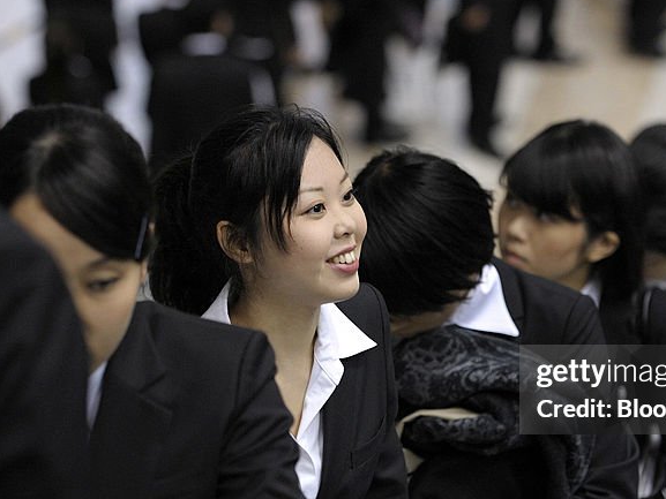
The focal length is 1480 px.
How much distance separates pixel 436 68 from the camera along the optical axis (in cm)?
942

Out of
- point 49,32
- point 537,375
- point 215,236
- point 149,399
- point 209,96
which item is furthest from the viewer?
point 49,32

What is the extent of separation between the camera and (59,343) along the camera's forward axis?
137 cm

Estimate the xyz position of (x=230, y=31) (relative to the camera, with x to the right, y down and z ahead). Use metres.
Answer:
(-0.48, -1.03, 7.01)

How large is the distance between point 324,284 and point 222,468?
0.40 metres

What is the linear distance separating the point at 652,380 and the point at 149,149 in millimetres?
4477

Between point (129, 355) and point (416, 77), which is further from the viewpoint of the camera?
point (416, 77)

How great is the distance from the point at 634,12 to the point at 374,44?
218cm

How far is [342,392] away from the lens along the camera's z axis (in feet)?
6.97

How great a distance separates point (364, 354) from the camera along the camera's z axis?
216 cm

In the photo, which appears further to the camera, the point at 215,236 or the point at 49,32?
the point at 49,32

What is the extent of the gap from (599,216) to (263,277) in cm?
100

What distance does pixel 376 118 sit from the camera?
27.7 feet

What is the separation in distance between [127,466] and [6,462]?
1.10 ft

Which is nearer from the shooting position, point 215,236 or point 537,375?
point 215,236

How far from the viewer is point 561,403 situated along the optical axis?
8.35 ft

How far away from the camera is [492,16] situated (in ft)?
27.3

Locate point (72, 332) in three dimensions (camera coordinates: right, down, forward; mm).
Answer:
(-242, 77, 1387)

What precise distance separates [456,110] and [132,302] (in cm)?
773

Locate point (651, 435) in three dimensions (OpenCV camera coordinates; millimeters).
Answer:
(656, 383, 3023)

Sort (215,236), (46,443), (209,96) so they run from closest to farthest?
(46,443) < (215,236) < (209,96)

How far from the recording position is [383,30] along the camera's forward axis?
846 cm

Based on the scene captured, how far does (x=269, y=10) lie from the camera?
27.1 feet
